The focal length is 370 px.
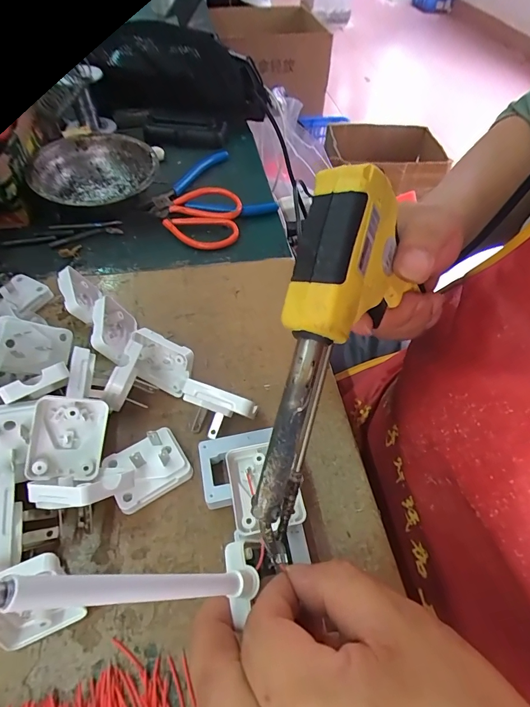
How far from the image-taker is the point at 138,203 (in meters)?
0.41

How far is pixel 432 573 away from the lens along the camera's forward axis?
0.779 feet

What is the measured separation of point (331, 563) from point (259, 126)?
560 mm

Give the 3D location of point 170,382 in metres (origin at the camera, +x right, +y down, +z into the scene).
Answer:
(-0.070, 0.021, 0.277)

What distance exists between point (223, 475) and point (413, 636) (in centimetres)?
14.1

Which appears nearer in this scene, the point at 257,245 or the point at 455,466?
the point at 455,466

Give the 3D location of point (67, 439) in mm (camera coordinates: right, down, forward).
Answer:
(-120, 52, 227)

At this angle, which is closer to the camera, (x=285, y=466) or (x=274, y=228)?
(x=285, y=466)

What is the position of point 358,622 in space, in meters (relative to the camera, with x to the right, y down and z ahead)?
(0.035, 0.101, 0.140)

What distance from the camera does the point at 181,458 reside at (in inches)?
9.34

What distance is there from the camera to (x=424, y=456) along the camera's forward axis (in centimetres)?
22.2

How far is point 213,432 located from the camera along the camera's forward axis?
0.25 m

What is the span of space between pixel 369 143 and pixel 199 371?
1.21m

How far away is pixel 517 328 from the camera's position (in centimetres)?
22.8

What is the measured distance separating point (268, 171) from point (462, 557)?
64.4 cm

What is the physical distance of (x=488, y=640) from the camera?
20.6cm

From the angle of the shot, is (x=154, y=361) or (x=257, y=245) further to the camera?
(x=257, y=245)

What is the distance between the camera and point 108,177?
0.44 metres

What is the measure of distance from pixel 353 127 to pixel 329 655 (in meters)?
1.37

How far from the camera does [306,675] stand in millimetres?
116

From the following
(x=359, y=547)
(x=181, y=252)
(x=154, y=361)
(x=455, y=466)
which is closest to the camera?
(x=455, y=466)

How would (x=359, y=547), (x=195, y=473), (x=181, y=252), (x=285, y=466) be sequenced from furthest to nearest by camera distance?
1. (x=181, y=252)
2. (x=195, y=473)
3. (x=359, y=547)
4. (x=285, y=466)

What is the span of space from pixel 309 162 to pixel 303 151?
26mm
